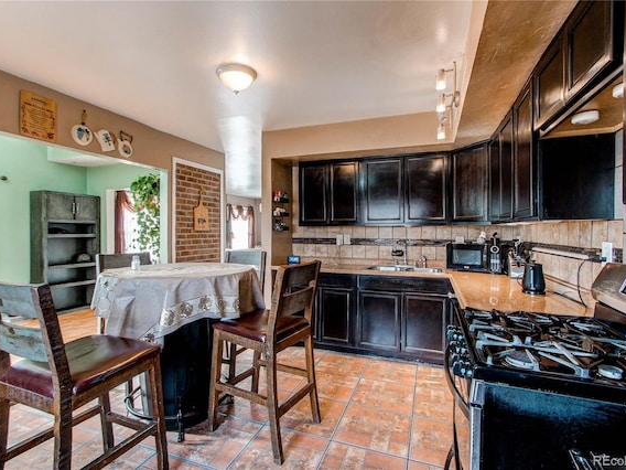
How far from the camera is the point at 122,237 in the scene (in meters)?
5.67

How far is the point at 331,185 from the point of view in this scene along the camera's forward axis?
3707 millimetres

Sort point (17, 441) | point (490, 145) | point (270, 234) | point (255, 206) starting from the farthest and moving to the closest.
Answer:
point (255, 206), point (270, 234), point (490, 145), point (17, 441)

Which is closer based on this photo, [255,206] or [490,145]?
[490,145]

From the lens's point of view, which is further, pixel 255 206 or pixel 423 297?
pixel 255 206

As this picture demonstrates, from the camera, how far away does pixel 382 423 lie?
6.87ft

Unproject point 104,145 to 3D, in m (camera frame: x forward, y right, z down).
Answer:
(3.14, -1.99, -0.86)

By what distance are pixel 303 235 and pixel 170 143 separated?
6.37ft

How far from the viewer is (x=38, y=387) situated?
4.12ft

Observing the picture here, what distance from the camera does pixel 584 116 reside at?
1.37m

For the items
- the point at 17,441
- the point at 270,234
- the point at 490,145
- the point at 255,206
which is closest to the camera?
the point at 17,441

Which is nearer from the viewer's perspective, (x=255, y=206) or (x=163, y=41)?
(x=163, y=41)

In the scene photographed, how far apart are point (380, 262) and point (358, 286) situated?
0.63 metres

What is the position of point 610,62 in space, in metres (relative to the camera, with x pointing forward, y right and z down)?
(1.00, 0.90, -0.52)

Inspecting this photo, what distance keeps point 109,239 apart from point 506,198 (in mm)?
5842

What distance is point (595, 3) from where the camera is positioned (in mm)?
1086

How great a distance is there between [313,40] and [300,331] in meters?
1.75

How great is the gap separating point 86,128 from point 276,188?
1.85 metres

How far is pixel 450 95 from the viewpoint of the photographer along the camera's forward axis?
267 cm

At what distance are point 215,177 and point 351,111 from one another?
95.8 inches

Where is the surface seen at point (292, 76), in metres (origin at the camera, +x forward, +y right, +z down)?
(2.45, -0.15, -1.18)

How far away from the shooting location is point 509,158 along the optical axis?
7.23 feet

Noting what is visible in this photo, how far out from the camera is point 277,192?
12.2ft
